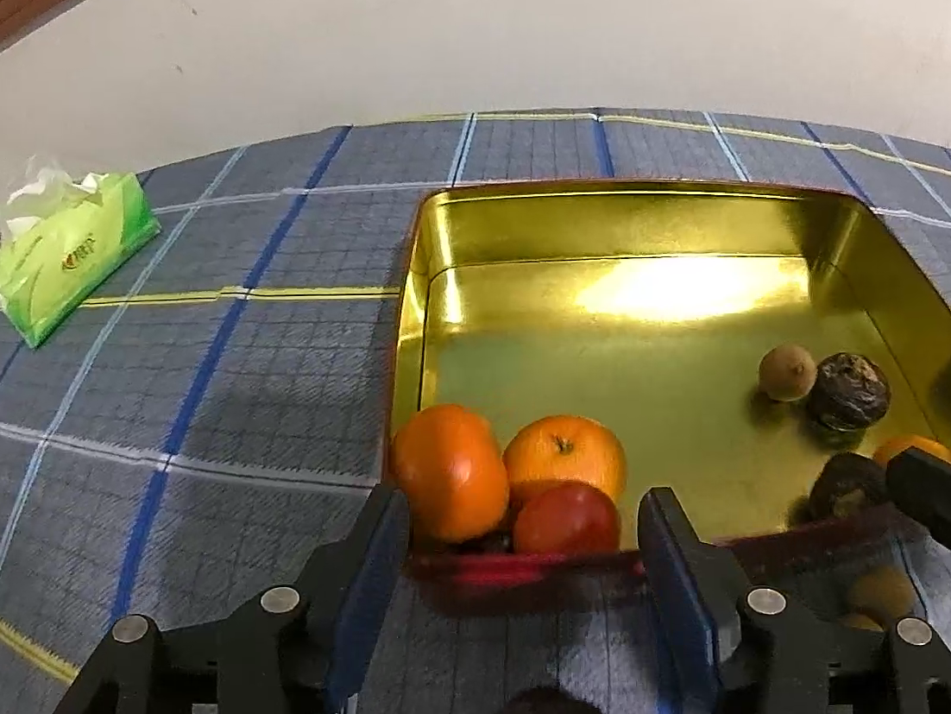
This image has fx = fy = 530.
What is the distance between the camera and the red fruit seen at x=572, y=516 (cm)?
From the lens, the red fruit seen at x=572, y=516 is about 13.7 cm away.
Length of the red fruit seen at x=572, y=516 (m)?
Along its longest axis, the red fruit seen at x=572, y=516 measures 0.028 m.
